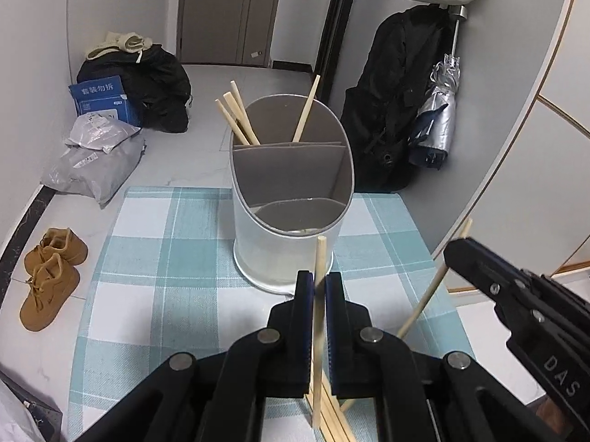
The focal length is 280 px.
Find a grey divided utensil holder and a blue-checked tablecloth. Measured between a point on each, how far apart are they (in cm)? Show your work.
Grey divided utensil holder: at (291, 221), depth ≈ 23.7 cm
Blue-checked tablecloth: at (163, 266), depth ≈ 28.5 cm
Difference across the image ≈ 16.5 cm
Depth difference = 28.5 − 23.7 = 4.8 cm
Distance = √(difference across the image² + depth difference²) = √(16.5² + 4.8²) = 17.2 cm
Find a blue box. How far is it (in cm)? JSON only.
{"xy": [101, 100], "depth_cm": 88.3}
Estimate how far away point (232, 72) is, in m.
2.020
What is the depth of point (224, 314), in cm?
26.5
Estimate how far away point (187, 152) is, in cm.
114.4
